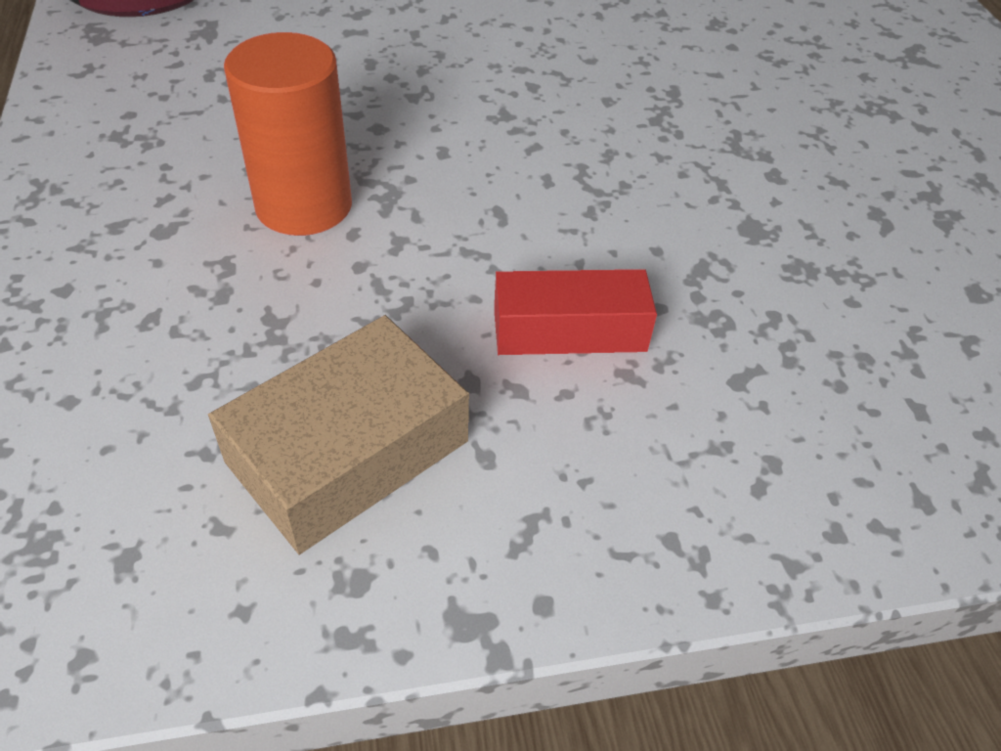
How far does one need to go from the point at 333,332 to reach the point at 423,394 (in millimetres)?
65

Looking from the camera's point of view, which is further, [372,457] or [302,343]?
[302,343]

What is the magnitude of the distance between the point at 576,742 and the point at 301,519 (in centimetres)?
74.0

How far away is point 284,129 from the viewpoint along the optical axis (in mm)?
307

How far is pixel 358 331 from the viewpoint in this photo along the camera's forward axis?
27.9 cm

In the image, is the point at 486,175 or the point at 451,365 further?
the point at 486,175

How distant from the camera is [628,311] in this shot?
0.298 meters

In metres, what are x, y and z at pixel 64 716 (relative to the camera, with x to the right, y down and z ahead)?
(-0.111, 0.087, 0.225)

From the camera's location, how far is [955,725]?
921 mm

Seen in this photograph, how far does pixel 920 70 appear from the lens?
44.3 cm

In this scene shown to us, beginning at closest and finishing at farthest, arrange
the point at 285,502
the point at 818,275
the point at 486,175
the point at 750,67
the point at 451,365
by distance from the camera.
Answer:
the point at 285,502 → the point at 451,365 → the point at 818,275 → the point at 486,175 → the point at 750,67

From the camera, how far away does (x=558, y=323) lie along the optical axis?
0.980 feet

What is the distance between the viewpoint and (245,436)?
0.824 ft

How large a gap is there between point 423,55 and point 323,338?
0.191m

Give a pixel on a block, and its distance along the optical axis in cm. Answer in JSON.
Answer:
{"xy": [573, 311], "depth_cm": 29.7}

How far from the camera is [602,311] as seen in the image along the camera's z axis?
11.71 inches

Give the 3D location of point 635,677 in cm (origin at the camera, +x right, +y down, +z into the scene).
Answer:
(3.9, 8.6, 25.2)

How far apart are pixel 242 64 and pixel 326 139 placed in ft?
0.122
